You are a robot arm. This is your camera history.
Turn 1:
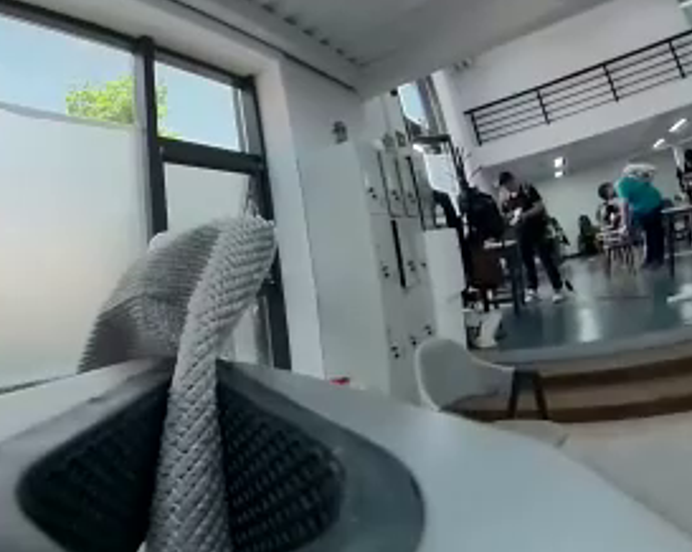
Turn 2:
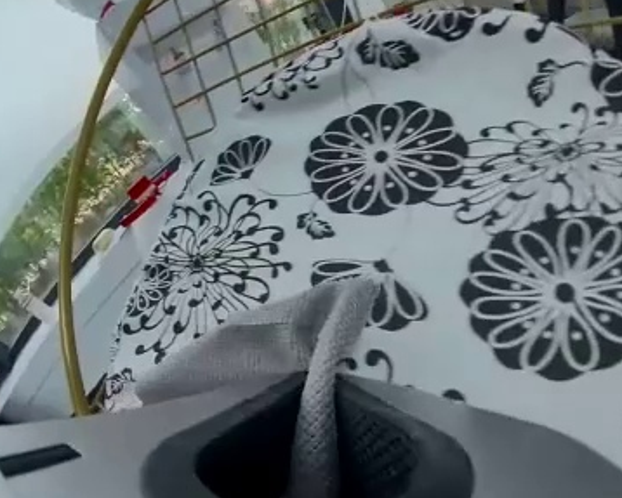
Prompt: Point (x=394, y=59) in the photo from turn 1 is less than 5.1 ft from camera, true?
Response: No.

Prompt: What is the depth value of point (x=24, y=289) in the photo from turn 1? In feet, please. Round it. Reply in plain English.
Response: Maybe 4 ft.

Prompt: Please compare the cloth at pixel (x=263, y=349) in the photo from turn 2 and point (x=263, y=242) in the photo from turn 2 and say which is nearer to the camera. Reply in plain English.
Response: The cloth at pixel (x=263, y=349) in the photo from turn 2 sits closer.

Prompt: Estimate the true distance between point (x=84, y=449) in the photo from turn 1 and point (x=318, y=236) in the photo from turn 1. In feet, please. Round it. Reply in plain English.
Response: It comes to 8 ft.

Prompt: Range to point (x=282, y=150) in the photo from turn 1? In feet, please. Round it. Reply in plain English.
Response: It's 8 ft away.

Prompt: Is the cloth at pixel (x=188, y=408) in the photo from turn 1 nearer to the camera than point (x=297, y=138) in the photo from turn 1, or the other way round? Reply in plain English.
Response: It looks like the cloth at pixel (x=188, y=408) in the photo from turn 1 is nearer.

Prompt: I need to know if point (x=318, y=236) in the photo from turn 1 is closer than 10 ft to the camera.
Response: Yes.

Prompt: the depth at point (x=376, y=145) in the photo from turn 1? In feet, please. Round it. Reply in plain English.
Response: Depth: 8 ft.

